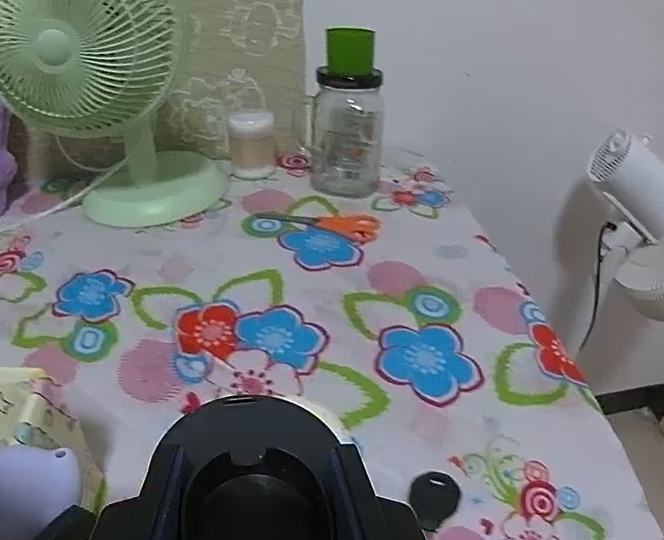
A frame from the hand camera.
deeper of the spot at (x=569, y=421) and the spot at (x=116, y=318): spot at (x=116, y=318)
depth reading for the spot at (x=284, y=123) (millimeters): 660
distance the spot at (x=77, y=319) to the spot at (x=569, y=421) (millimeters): 387
